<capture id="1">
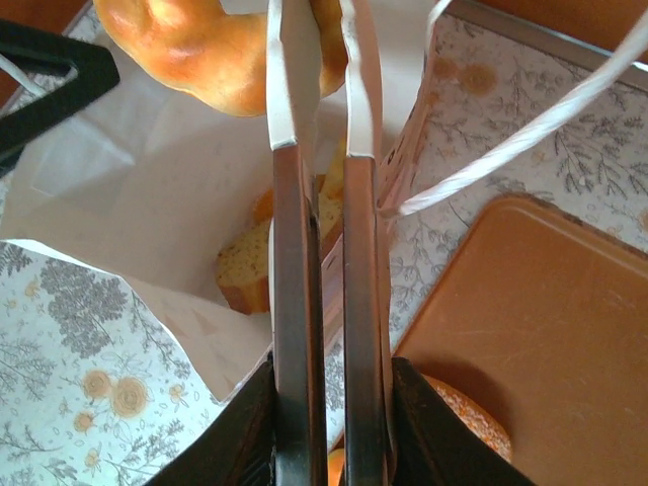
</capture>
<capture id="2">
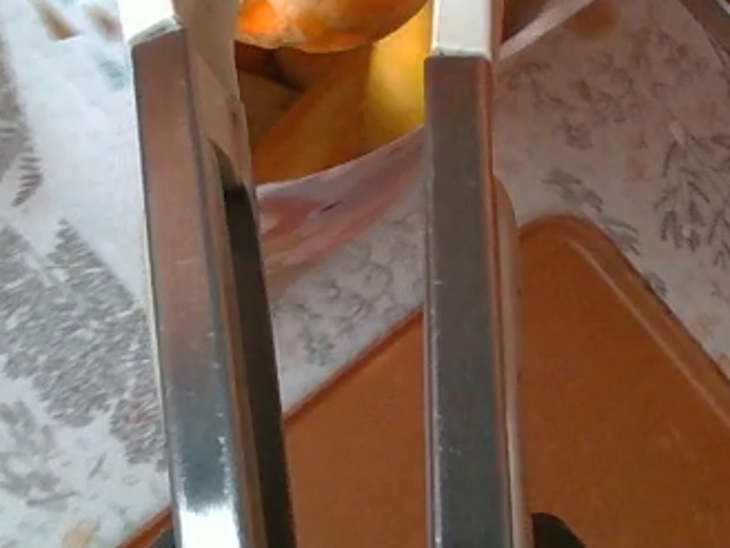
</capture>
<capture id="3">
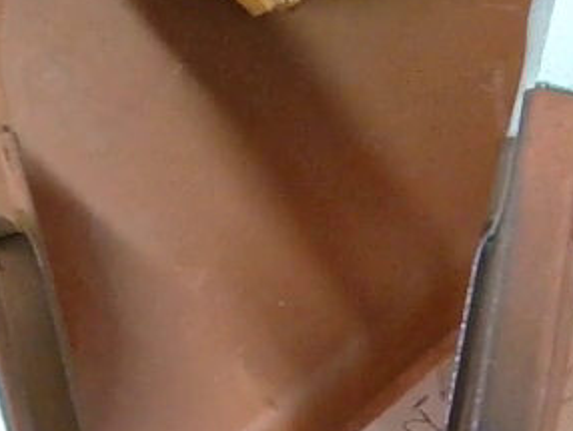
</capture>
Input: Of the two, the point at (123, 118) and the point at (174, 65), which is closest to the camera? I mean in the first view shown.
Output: point at (174, 65)
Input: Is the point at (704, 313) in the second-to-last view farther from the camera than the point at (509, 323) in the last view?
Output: Yes.
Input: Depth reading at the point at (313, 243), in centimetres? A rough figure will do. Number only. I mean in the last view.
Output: 13
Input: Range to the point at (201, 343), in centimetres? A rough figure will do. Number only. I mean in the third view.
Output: 13
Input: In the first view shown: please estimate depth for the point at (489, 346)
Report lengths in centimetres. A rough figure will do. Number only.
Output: 35
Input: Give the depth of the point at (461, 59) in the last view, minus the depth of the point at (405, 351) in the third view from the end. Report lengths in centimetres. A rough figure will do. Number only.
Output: -23
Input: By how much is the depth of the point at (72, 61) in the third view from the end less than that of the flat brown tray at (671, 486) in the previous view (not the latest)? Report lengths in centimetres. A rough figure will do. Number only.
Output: 31
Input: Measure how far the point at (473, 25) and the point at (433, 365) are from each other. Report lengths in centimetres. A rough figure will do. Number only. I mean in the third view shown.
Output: 6
